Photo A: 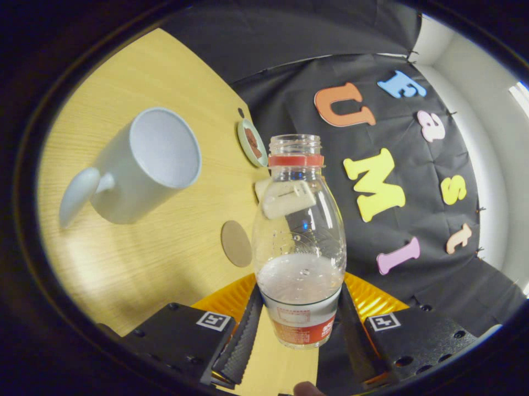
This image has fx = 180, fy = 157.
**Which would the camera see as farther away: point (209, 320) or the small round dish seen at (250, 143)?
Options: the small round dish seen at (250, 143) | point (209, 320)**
the small round dish seen at (250, 143)

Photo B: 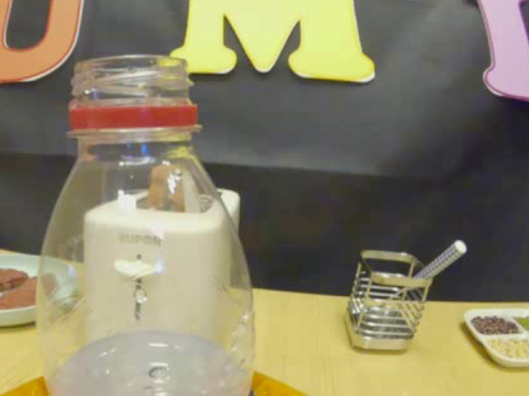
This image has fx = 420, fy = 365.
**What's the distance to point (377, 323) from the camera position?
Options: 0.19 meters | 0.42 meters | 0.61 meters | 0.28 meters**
0.42 meters

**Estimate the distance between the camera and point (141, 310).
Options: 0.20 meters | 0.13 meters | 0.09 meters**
0.09 meters

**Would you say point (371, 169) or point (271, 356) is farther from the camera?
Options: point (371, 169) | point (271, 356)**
point (371, 169)

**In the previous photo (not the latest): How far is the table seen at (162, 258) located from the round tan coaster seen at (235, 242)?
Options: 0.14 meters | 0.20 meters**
0.20 meters

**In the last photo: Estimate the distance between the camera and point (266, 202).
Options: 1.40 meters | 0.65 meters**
0.65 meters

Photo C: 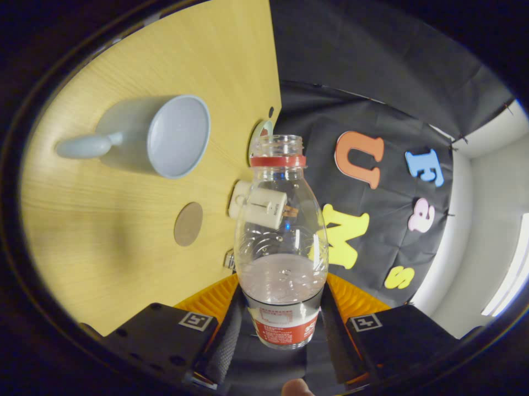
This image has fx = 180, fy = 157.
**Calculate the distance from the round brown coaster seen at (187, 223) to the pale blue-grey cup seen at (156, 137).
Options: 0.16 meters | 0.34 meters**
0.34 meters

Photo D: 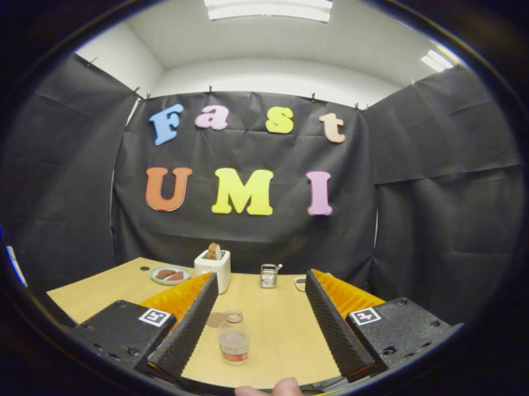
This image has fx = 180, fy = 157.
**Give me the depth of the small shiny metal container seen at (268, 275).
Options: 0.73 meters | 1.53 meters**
0.73 meters

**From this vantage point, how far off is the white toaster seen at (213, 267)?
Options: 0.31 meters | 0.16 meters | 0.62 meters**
0.62 meters

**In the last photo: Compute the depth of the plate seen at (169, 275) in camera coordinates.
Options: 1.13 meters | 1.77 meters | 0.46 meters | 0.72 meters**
0.72 meters

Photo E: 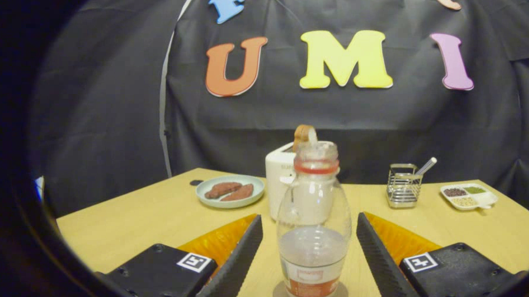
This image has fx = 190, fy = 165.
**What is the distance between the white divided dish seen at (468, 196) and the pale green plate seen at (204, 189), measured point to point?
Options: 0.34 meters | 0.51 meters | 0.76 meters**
0.76 meters

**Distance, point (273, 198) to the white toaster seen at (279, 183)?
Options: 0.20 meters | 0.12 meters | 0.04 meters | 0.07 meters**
0.04 meters

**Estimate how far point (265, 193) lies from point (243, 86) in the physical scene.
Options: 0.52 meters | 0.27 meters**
0.52 meters

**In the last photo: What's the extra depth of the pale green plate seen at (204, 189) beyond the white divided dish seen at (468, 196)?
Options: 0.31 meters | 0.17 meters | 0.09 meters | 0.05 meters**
0.31 meters

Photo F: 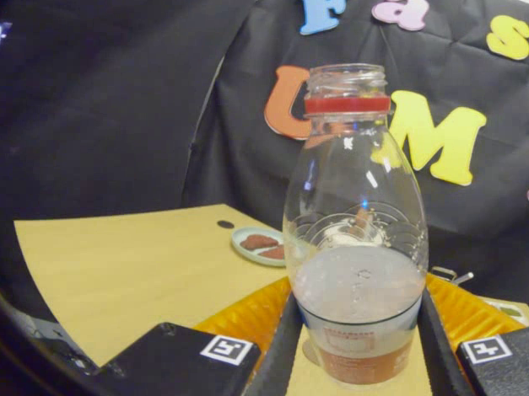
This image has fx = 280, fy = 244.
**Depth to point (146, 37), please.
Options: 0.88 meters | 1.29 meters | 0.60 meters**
0.88 meters

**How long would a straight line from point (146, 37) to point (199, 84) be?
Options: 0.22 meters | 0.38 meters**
0.38 meters

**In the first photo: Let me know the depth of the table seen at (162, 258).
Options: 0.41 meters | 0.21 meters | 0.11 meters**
0.21 meters

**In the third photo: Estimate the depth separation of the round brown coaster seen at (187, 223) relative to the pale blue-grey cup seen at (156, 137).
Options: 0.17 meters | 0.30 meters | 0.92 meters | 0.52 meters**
0.30 meters

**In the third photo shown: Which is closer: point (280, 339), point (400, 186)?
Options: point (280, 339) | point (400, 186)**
point (280, 339)

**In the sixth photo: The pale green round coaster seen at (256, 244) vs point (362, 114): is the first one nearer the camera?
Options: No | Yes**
No

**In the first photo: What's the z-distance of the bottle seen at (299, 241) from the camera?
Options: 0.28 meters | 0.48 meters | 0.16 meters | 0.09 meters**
0.09 meters

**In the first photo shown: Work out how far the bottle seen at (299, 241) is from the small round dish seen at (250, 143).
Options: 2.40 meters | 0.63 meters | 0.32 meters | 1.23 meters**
0.63 meters

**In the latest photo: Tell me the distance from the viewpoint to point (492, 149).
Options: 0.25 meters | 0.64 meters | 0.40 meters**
0.64 meters

